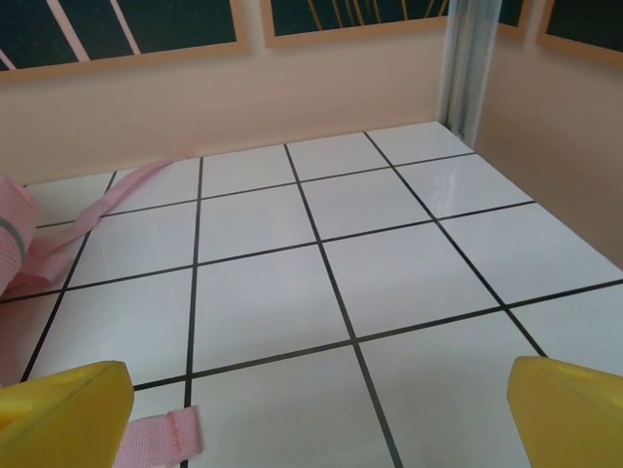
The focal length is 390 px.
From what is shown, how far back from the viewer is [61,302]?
280 mm

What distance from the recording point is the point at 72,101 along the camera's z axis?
424 millimetres

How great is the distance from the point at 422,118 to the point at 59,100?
1.440 ft

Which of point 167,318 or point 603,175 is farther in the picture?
point 603,175

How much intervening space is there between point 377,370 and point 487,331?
7.4cm

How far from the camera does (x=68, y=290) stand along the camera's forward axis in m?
0.290

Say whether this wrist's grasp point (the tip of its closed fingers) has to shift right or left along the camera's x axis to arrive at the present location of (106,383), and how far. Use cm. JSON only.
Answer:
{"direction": "left", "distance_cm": 4.7}

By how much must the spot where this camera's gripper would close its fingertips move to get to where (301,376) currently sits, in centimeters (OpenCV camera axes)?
(-0.8, 4.4, 12.4)

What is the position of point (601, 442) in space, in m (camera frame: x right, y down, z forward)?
(0.049, 0.035, 0.065)

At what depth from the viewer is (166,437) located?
19.5cm

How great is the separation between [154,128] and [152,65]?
0.229 feet

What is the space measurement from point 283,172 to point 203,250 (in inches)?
5.41

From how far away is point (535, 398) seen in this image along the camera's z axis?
8.2 centimetres

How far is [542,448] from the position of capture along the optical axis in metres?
0.081

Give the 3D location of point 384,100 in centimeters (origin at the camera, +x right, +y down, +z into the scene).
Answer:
(9.5, -17.6, 49.4)

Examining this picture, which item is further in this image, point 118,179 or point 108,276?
point 118,179

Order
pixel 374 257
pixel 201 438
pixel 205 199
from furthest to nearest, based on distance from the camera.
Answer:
pixel 205 199
pixel 374 257
pixel 201 438

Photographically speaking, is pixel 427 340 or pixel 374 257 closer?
pixel 427 340

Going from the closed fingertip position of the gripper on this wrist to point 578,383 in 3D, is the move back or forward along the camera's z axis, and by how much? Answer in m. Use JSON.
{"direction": "back", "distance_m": 0.019}

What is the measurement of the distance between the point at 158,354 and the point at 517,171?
1.318 ft

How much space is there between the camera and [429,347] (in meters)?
0.226

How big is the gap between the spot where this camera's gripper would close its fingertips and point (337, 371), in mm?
132

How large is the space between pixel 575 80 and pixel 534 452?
36.5 cm

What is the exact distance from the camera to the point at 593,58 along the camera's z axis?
0.320 meters

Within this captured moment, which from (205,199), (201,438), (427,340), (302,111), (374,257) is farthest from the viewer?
(302,111)

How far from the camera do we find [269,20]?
1.378ft

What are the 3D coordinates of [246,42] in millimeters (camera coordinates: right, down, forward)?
(-72, -219, 428)
